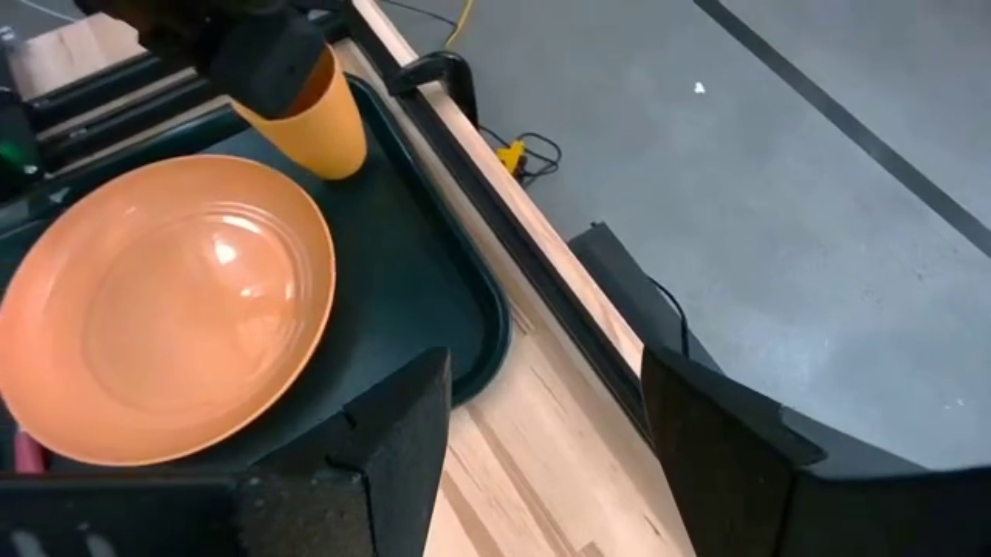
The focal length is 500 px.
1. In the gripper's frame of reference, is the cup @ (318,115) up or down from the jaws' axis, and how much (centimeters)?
4.1 cm up
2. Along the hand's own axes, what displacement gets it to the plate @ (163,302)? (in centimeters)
28.3 cm left, 10.1 cm down, 27.0 cm forward
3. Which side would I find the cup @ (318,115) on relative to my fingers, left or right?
left
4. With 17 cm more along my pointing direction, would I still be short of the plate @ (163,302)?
yes
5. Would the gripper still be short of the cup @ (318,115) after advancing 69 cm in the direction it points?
no
